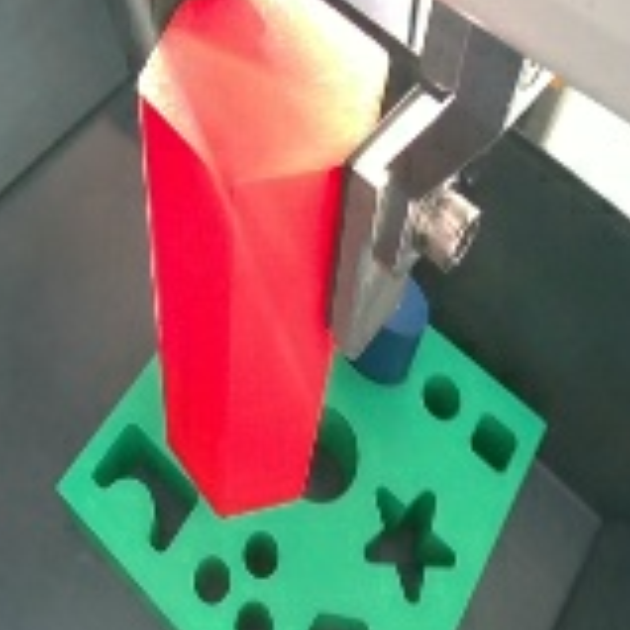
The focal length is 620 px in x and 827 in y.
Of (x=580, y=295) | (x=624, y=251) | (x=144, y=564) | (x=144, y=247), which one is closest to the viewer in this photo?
(x=144, y=564)

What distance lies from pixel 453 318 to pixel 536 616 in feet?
0.540

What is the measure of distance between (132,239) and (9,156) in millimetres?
124

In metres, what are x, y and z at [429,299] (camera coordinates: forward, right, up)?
(0.486, 0.086, 0.009)

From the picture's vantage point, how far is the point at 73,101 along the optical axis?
549 millimetres

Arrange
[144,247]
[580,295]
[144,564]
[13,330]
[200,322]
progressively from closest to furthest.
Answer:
[200,322]
[144,564]
[580,295]
[13,330]
[144,247]

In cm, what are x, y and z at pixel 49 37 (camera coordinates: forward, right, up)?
(53.5, -23.8, 18.7)

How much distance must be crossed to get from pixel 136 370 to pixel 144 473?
0.066m

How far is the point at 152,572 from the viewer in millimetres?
356

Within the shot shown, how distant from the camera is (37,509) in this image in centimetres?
40.9

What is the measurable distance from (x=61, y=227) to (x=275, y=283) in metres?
0.432

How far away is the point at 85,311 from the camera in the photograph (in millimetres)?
477

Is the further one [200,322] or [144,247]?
[144,247]

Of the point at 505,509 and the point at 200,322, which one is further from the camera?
the point at 505,509

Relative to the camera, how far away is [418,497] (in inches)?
16.00

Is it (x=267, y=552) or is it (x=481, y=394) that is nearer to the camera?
(x=267, y=552)

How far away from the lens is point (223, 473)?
0.169 m

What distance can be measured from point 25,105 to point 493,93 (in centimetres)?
51.8

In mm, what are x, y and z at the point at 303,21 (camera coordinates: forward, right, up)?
(140, -3, 49)

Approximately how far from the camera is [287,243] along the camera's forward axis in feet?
0.414

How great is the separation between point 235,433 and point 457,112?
0.084 metres

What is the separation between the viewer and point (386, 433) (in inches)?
16.30

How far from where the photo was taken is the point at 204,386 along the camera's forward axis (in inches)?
6.09
